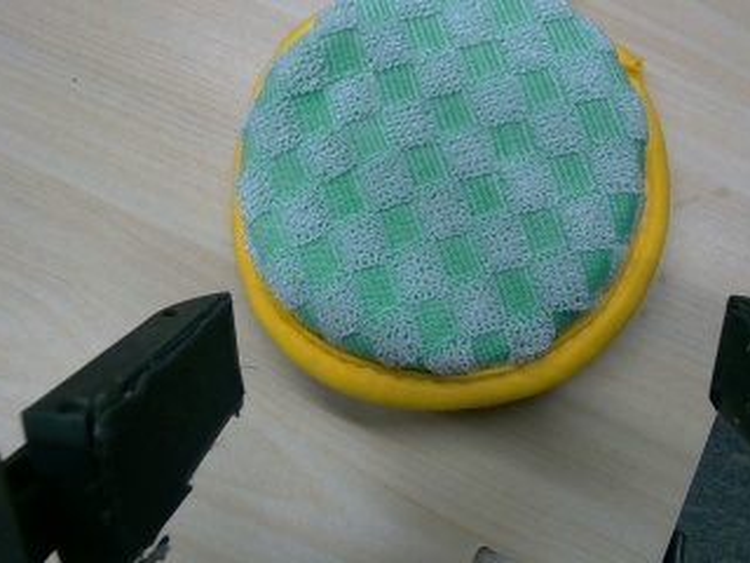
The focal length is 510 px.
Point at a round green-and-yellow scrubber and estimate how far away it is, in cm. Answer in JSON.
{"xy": [451, 212], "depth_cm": 12.0}
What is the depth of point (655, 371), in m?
0.14
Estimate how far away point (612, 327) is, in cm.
12.5
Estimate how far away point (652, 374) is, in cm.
14.0
